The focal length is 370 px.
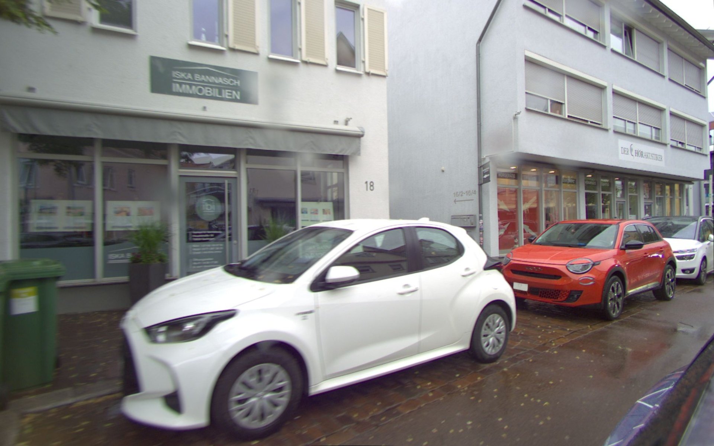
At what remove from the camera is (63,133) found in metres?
5.56

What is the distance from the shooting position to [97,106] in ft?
18.7

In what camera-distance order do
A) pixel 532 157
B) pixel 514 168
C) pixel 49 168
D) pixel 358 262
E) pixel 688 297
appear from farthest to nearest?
pixel 514 168 > pixel 532 157 > pixel 49 168 > pixel 688 297 > pixel 358 262

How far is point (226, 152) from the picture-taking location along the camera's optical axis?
26.2ft

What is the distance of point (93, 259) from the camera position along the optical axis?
595cm

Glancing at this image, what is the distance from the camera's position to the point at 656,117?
14.6 meters

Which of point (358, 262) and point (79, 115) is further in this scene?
point (79, 115)

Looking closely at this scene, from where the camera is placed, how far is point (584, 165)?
42.0ft

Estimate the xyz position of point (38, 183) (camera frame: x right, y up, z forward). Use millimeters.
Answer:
(-7058, 776, 8290)

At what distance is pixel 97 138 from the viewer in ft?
19.5

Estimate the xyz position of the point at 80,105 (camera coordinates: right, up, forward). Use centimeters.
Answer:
(-414, 166, 561)

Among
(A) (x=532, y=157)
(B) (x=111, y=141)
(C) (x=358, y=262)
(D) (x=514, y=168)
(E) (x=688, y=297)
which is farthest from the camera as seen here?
(D) (x=514, y=168)

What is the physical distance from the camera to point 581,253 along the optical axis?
5.73m

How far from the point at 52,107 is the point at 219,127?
2.35m

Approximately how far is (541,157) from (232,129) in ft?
29.1

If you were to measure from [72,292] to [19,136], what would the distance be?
94.5 inches

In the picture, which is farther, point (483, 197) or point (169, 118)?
point (483, 197)

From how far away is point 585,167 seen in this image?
12.5 m

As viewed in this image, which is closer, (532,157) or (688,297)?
(688,297)

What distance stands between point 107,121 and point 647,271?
30.3 feet

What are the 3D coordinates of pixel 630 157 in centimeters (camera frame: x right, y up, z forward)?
(988, 209, 1310)

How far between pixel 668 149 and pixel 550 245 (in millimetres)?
12895

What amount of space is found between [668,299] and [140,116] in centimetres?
1001
